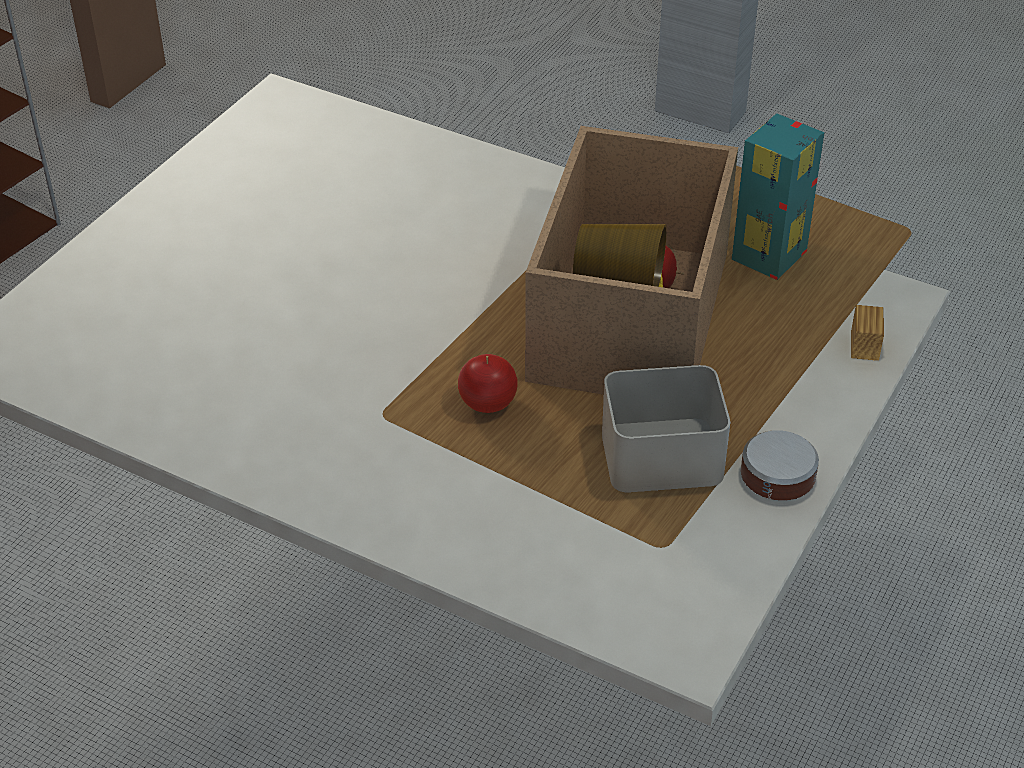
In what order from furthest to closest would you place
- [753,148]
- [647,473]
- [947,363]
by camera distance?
1. [947,363]
2. [753,148]
3. [647,473]

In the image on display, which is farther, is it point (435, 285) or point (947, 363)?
point (947, 363)

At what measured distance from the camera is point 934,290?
2158 mm

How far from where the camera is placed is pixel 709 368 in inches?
75.76

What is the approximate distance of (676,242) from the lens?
2207 mm

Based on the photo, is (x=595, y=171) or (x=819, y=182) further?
(x=819, y=182)

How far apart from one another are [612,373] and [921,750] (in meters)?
1.012

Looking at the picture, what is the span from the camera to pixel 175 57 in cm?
401.3

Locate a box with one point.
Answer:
[776, 195]

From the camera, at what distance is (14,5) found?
4.189m

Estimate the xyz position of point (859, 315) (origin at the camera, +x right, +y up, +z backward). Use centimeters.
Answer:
(42.3, 8.3, -205.5)

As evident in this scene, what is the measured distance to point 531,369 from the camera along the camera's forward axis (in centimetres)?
201.9

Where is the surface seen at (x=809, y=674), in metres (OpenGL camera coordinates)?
(0.473, -0.462, -2.684)

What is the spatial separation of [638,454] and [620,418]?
11.7cm

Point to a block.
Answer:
(867, 332)

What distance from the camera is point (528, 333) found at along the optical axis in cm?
198.1

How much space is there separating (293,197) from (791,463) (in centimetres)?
81.7

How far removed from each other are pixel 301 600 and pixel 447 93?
152.0cm

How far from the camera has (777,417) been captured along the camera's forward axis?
1.989 metres
